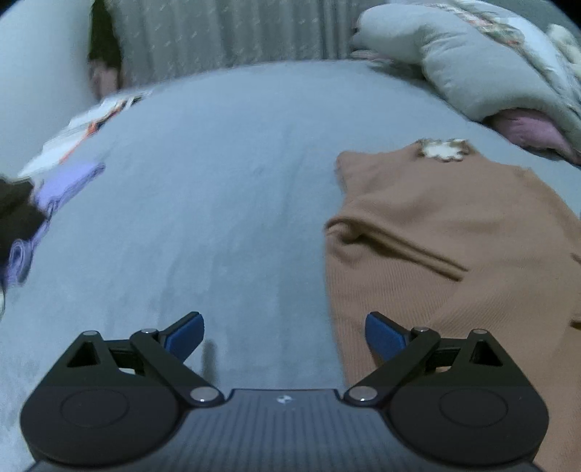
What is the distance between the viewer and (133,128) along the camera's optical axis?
0.549 metres

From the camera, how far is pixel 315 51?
5.921 ft

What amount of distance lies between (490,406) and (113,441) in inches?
3.23

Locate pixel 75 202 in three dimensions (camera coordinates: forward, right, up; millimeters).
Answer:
(324, -326, 76)

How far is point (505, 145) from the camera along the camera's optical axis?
1.245 ft

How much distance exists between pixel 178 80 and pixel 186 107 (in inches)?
25.43

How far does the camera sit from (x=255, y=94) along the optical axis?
0.606 m

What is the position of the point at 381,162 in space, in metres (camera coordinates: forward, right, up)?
(0.271, 0.107, 0.097)

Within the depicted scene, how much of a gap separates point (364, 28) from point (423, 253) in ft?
3.628

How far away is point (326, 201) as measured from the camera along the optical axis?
0.261 m

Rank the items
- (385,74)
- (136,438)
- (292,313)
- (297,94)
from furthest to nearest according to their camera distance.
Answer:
(385,74), (297,94), (292,313), (136,438)

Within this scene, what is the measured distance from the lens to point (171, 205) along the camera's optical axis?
0.280m

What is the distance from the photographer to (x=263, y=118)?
0.452m

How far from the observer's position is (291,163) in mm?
319

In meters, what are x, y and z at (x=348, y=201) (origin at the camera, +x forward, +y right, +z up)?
(0.222, 0.055, 0.042)

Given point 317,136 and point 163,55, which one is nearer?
point 317,136

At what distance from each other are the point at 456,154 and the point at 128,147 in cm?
58.2

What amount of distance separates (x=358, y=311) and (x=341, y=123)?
356 mm

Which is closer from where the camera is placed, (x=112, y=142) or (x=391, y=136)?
(x=391, y=136)

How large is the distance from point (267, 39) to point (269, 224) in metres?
2.264

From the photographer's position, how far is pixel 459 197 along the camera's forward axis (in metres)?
0.241

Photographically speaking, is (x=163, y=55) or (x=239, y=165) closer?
(x=239, y=165)

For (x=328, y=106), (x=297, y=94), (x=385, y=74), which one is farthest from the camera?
(x=385, y=74)
